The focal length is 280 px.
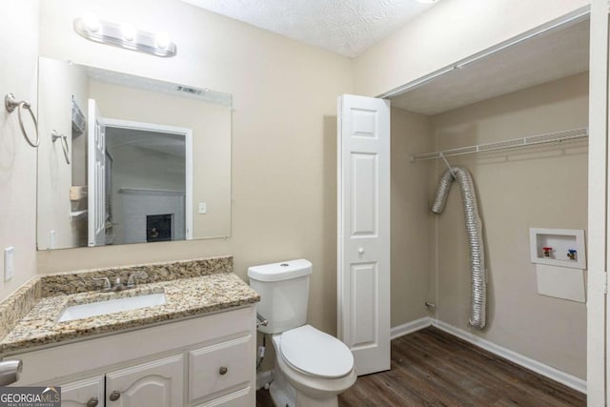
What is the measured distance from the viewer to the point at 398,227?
272 centimetres

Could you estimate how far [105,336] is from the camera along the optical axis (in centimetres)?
106

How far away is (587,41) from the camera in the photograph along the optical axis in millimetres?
1568

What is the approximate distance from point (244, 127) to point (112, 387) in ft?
4.89

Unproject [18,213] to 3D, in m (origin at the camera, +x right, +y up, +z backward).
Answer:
(-1.18, -0.04, -1.15)

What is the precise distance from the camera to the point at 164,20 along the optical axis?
161 centimetres

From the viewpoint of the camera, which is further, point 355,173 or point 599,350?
point 355,173

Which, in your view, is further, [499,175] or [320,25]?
[499,175]

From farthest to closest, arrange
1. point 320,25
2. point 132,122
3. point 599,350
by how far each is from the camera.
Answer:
1. point 320,25
2. point 132,122
3. point 599,350

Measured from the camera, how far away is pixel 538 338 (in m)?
2.14

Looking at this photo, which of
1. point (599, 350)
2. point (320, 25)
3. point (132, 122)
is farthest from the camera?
point (320, 25)

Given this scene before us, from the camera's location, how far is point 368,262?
2.08 m

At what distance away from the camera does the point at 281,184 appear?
201 cm

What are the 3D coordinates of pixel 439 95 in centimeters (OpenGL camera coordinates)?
(115, 92, -237)

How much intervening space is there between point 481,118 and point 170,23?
2.55 meters

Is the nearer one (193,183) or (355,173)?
(193,183)

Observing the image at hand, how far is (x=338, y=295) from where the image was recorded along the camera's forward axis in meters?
2.05

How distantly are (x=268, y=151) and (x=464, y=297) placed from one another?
2246mm

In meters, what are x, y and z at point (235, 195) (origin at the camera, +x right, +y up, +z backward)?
(-0.46, 0.05, -1.84)

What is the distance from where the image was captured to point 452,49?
1.59m

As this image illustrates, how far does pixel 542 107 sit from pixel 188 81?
101 inches

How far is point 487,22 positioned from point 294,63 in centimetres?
119

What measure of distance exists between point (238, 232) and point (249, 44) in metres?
1.26
